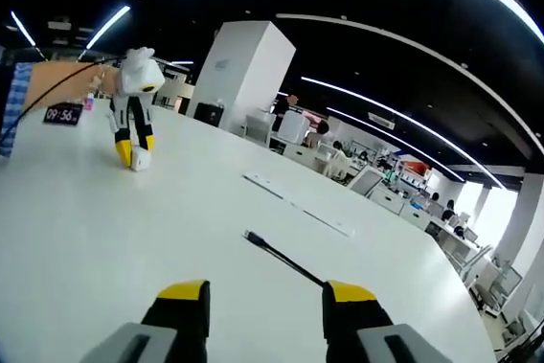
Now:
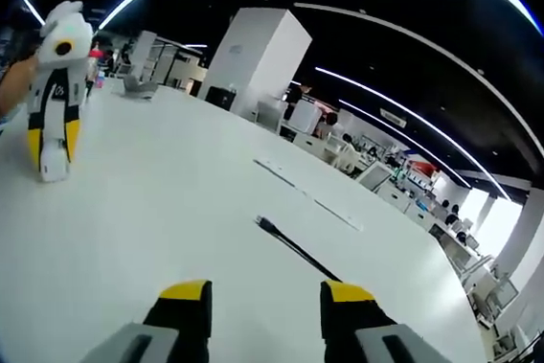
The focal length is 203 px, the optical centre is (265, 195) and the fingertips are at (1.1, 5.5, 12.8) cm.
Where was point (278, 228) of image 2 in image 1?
[266, 241]
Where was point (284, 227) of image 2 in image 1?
[272, 239]
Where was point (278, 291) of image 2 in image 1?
[269, 301]
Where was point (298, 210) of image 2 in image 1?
[287, 221]
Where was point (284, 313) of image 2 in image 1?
[277, 322]
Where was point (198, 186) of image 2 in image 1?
[188, 205]
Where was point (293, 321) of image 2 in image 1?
[287, 329]
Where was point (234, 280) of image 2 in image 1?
[226, 291]
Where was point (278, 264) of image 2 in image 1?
[267, 276]
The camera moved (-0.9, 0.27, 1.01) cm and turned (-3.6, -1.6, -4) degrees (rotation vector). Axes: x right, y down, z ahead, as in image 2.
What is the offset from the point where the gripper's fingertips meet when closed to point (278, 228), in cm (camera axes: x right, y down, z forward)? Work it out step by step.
Same point in image 1: (266, 241)
Lens distortion: small
Without the rotation = (266, 241) rotated by (3.6, 1.6, 4) degrees = (269, 228)
Shift in x = 269 - 278 = -9 px, too small to triangulate
Depth by eye ≈ 26.8 cm
Right of the camera = (x - centre x) * depth / focal length = (278 - 265) * 26.8 / 203 = 1.7 cm
Down from the camera = (y - centre y) * depth / focal length = (228 - 195) * 26.8 / 203 = 4.4 cm
From the fingertips = (right, down, depth) - fingertips = (1.7, 4.4, 26.8) - (1.1, 5.5, 12.8) = (0.6, -1.1, 14.0) cm
Between the fingers? no
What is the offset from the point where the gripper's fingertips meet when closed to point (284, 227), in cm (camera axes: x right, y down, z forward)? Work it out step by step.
Same point in image 1: (272, 239)
Lens distortion: small
Without the rotation = (272, 239) rotated by (3.6, 1.6, 4) degrees = (275, 226)
Shift in x = 275 - 284 = -9 px, too small to triangulate
Depth by eye ≈ 27.7 cm
Right of the camera = (x - centre x) * depth / focal length = (284 - 265) * 27.7 / 203 = 2.6 cm
Down from the camera = (y - centre y) * depth / focal length = (227 - 195) * 27.7 / 203 = 4.4 cm
From the fingertips = (right, down, depth) - fingertips = (2.6, 4.4, 27.7) - (1.1, 5.5, 12.8) = (1.5, -1.1, 14.9) cm
Between the fingers? no
